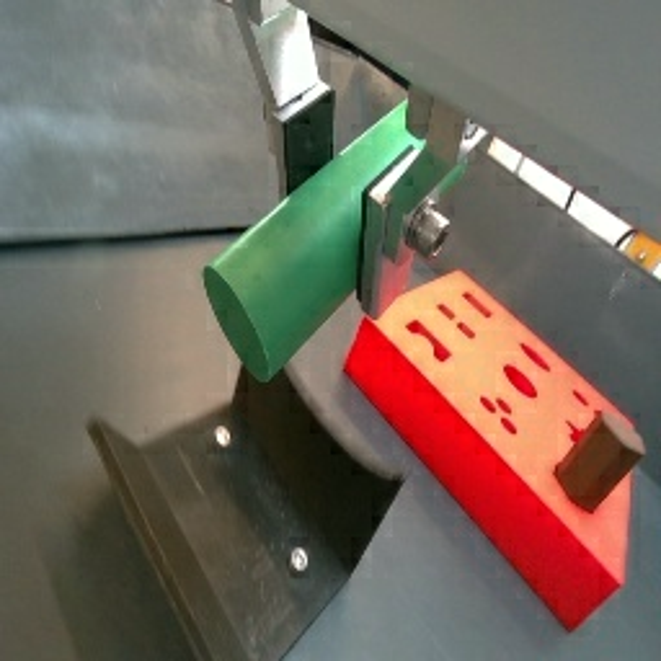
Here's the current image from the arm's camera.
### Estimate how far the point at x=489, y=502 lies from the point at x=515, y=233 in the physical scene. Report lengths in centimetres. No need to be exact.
The point at x=489, y=502 lies at a distance from the point at x=515, y=233 of about 35cm.

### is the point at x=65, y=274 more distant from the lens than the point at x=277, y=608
yes

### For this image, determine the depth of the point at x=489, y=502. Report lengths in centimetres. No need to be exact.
The depth at the point at x=489, y=502 is 31cm.

